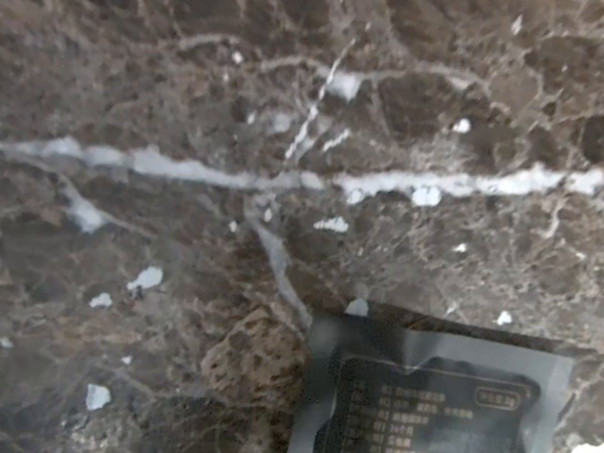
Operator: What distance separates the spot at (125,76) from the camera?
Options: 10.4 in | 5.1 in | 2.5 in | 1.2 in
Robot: 5.1 in
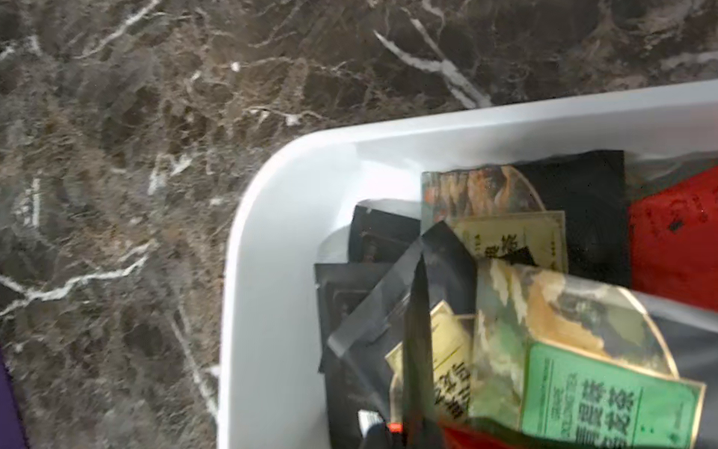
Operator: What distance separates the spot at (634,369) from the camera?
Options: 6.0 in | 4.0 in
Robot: 6.0 in
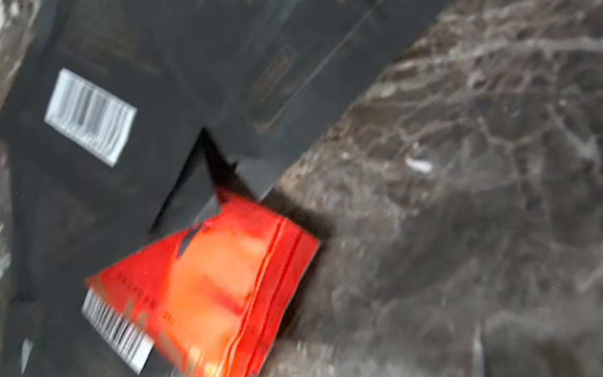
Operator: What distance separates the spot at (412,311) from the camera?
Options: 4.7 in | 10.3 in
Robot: 4.7 in
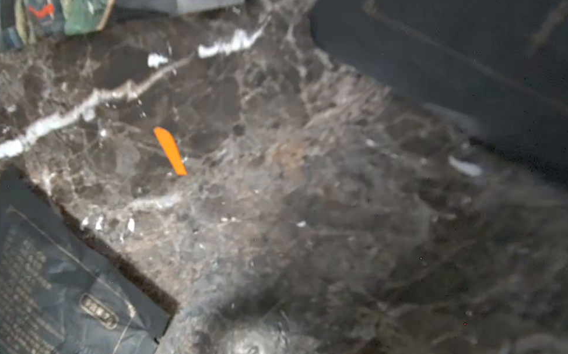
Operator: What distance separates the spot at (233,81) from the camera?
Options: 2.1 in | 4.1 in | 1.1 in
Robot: 4.1 in
